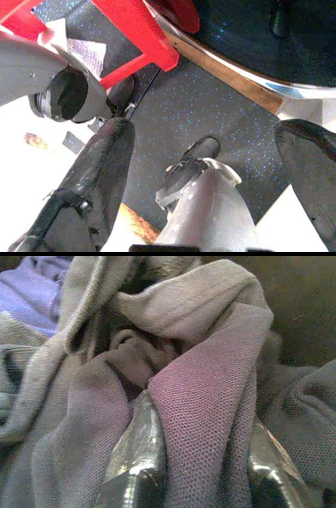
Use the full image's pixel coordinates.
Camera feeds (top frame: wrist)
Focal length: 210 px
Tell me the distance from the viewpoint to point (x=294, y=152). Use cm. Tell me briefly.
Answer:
Looks like 9 centimetres.
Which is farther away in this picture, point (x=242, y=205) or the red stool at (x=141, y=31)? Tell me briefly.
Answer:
That's the red stool at (x=141, y=31).
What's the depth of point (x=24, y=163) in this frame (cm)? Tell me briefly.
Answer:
Roughly 72 centimetres from the viewpoint.
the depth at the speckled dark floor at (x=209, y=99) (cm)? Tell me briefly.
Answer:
It's 61 centimetres away.
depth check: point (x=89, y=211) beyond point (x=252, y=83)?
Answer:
No
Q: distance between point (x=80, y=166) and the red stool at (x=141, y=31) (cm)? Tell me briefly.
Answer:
The distance is about 39 centimetres.
